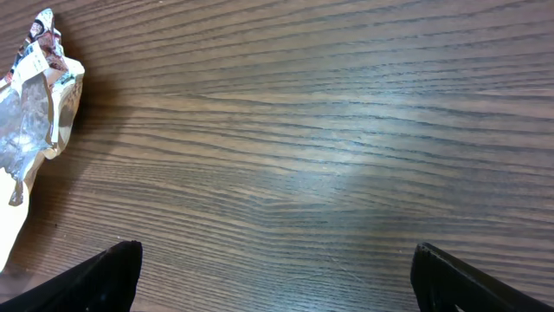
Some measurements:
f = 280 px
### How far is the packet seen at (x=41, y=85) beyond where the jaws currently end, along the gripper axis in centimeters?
14.2cm.

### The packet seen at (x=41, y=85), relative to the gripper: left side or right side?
Left.

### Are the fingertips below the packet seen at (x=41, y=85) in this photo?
Yes.

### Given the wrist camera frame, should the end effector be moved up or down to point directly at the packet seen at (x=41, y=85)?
Up.

